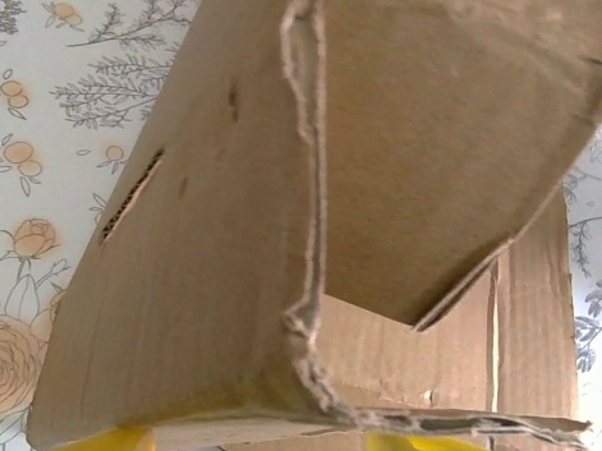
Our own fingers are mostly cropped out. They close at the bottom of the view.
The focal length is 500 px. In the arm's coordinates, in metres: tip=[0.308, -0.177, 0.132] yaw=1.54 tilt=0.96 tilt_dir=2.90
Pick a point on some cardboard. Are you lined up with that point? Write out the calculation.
Cardboard: at (367, 120)
Where the gripper would land if it went straight down: (263, 447)
Offset right in the image: about 0.002 m
Offset up in the image: about 0.038 m
Image right, in the arm's axes = (cos(yaw), sin(yaw)) = (cos(1.54), sin(1.54)) = (0.031, 1.000)
Image up, in the arm's axes = (-sin(yaw), cos(yaw)) = (-1.000, 0.031)
Move = offset right * image right + offset up * image up = 0.002 * (0.031, 1.000) + 0.038 * (-1.000, 0.031) = (-0.038, 0.003) m
New position = tip + move = (0.308, -0.177) + (-0.038, 0.003) = (0.270, -0.174) m
Length of the move = sqrt((-0.038)^2 + 0.003^2) = 0.038 m
Lined up (within 0.02 m)? 0.038 >= 0.02, so no
